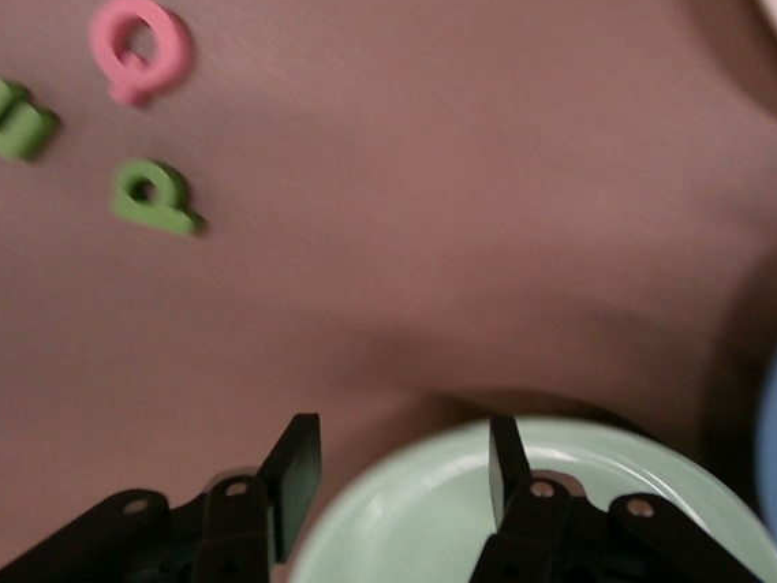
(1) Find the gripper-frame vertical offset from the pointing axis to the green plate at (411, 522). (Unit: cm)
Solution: 5.2 down
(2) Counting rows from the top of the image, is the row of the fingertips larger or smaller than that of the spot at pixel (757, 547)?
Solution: smaller
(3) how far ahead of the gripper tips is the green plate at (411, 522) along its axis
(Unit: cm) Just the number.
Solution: 5.2
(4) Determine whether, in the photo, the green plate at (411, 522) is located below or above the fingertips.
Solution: below
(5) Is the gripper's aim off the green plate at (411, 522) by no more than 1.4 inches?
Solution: no
